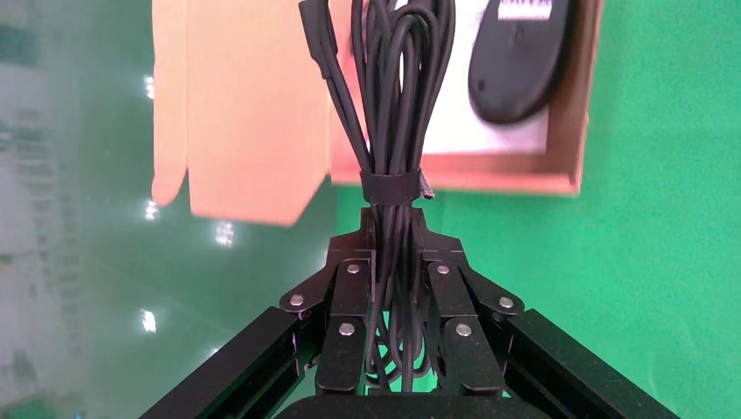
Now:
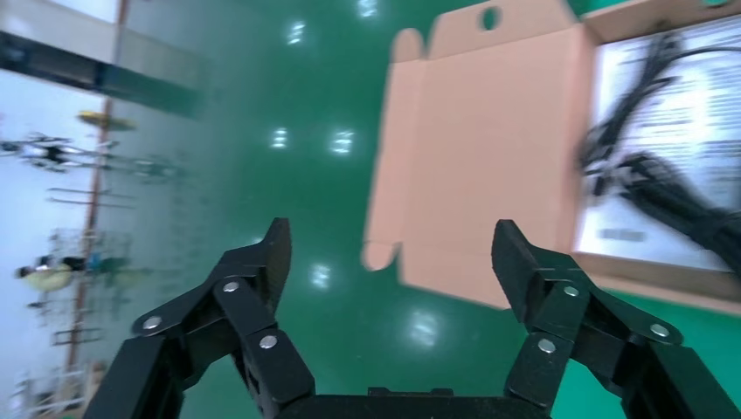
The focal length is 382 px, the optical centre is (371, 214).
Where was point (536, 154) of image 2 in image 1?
[306, 46]
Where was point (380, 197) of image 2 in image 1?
[162, 121]
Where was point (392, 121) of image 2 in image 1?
[163, 22]
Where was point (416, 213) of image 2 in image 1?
[199, 135]
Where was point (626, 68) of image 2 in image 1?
out of view
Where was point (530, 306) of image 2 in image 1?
on the gripper
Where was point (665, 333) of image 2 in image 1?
on the gripper
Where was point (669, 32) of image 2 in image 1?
out of view
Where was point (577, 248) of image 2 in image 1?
hidden
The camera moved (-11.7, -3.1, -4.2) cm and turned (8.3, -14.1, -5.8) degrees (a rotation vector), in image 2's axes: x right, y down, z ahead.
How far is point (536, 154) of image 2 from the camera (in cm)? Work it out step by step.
Same point in image 1: (306, 46)
Lens distortion: small
Without the rotation = (306, 46) rotated by (-8.3, 14.1, 5.8) degrees = (415, 109)
Shift in x = 415 - 536 = -121 px
Pixels from centre = 415 - 371 = 44 px
Depth = (focal length * move right - pixels from centre * move ahead) / shift = (382 * (-11.7) - 44 * (-4.2)) / (-121) = (-4469.4 - (-184.8)) / (-121) = -4284.6 / (-121) = 35.4 cm
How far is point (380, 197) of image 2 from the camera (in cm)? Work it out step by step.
Same point in image 1: (162, 121)
Lens distortion: small
Without the rotation = (162, 121) rotated by (-8.3, 14.1, 5.8) degrees = (281, 170)
Shift in x = 281 - 380 = -99 px
Pixels from centre = 281 - 371 = -90 px
Depth = (focal length * move right - pixels from centre * move ahead) / shift = (382 * (-11.7) - (-90) * (-4.2)) / (-99) = (-4469.4 - 378) / (-99) = -4847.4 / (-99) = 49.0 cm
